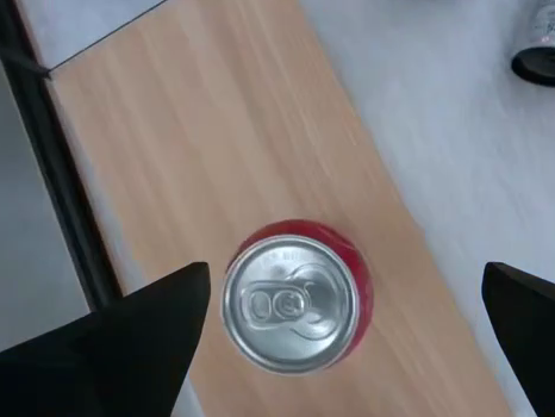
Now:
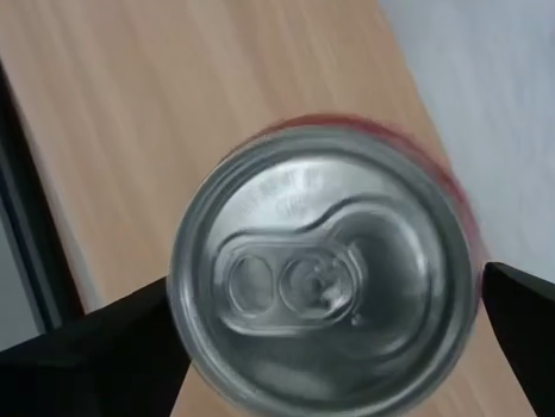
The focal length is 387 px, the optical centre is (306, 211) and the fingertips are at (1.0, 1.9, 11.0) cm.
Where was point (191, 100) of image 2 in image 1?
[216, 156]
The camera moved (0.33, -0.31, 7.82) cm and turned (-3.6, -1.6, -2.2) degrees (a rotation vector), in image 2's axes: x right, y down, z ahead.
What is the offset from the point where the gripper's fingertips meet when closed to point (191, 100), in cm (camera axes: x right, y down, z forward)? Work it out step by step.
Same point in image 1: (216, 156)
Lens distortion: small
Without the rotation = (216, 156) rotated by (3.6, 1.6, 2.2) degrees = (229, 128)
Shift in x = 229 − 191 = 38 px
Pixels from centre = 229 − 306 = -77 px
Depth = (focal length × move right − pixels from centre × move ahead) / shift = (387 × 0.33 − (-77) × 7.82) / 38 = (127.71 − (-602.14)) / 38 = 729.85 / 38 = 19.2 cm
Right of the camera = (x − centre x) × depth / focal length = (191 − 306) × 19.2 / 387 = -5.7 cm
Down from the camera = (y − centre y) × depth / focal length = (100 − 211) × 19.2 / 387 = -5.5 cm
Offset = (right, down, depth) − fingertips = (-5.7, -5.5, 19.2) − (1.0, 1.9, 11.0) = (-6.7, -7.4, 8.2) cm
Between the fingers? no
